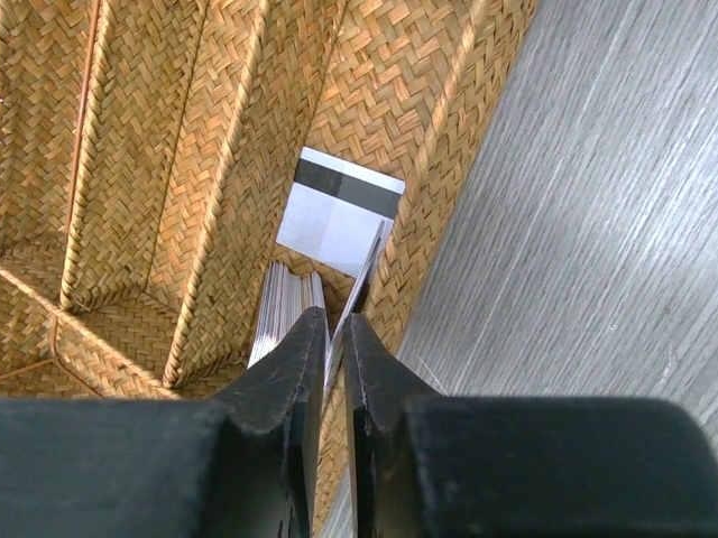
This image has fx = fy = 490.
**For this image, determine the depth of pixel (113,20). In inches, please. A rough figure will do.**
9 in

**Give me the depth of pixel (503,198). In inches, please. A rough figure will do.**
8 in

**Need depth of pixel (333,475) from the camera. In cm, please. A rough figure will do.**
24 cm

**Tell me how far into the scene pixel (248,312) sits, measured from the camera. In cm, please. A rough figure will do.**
27 cm

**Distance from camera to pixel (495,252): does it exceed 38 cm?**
nope

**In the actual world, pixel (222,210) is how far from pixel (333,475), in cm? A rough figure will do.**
14 cm

